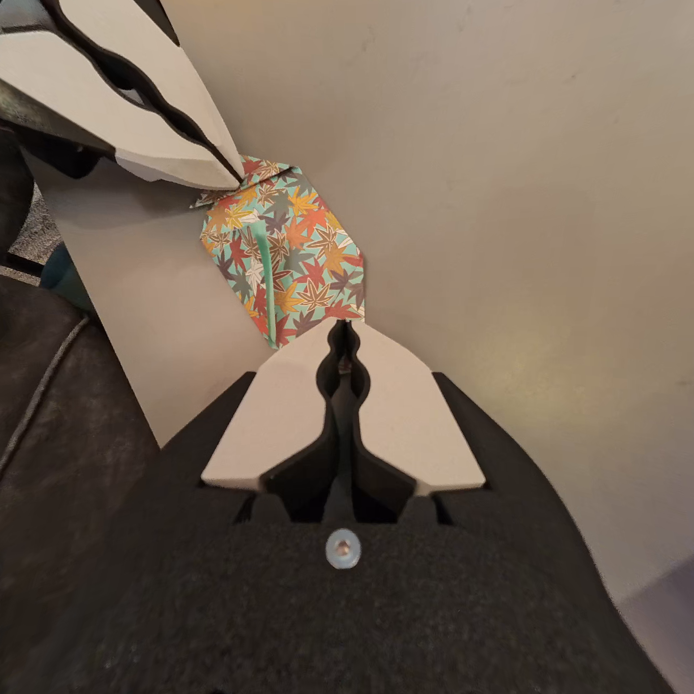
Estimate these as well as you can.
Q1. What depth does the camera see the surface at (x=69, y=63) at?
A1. 11.6 cm

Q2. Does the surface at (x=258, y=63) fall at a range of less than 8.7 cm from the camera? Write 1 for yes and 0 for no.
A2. 0

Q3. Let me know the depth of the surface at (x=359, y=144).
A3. 16.5 cm

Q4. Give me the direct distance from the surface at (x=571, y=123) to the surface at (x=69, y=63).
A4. 22.6 cm

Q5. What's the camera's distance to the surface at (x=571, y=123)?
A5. 14.7 cm

